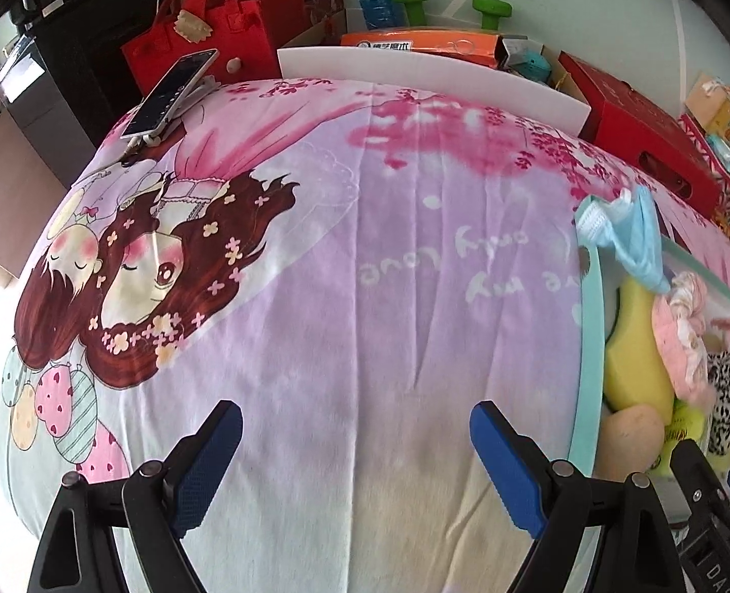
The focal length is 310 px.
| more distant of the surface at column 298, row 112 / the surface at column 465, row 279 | The surface at column 298, row 112 |
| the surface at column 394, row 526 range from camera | 5.0 in |
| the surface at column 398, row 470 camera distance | 5.5 in |
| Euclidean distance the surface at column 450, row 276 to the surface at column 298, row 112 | 9.0 in |
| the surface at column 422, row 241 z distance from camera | 8.0 in |
